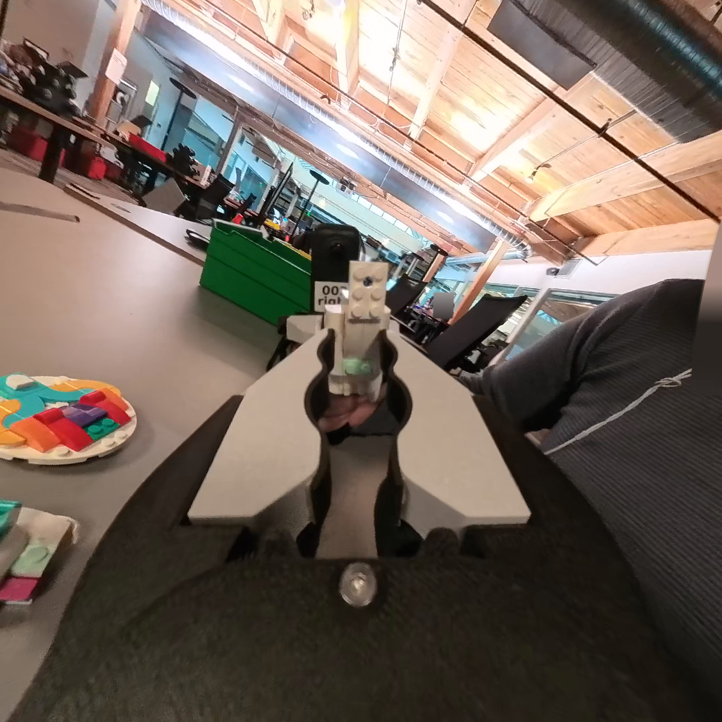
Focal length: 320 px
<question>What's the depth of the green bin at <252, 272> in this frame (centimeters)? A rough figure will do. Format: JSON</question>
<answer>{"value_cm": 49}</answer>
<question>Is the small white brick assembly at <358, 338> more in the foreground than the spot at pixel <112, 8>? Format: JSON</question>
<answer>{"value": true}</answer>
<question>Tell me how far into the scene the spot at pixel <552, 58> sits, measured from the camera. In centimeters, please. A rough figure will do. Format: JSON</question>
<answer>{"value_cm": 213}</answer>
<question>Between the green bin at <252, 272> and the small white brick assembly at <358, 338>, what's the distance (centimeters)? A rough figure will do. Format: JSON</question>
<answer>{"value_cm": 40}</answer>
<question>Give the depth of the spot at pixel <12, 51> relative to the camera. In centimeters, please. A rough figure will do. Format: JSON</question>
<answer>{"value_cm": 267}</answer>
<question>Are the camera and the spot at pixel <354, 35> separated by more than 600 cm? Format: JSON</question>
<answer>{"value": false}</answer>
